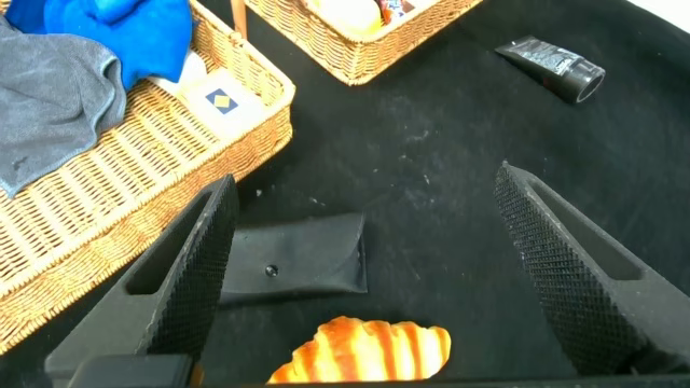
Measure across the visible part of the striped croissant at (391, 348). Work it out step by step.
Real size ≈ 12.3 cm
Endpoints: (296, 350), (450, 347)
Apparent size = sqrt((450 - 296)^2 + (350 - 347)^2) = 154 px
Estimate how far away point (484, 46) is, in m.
0.501
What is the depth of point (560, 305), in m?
0.086
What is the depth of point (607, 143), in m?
0.436
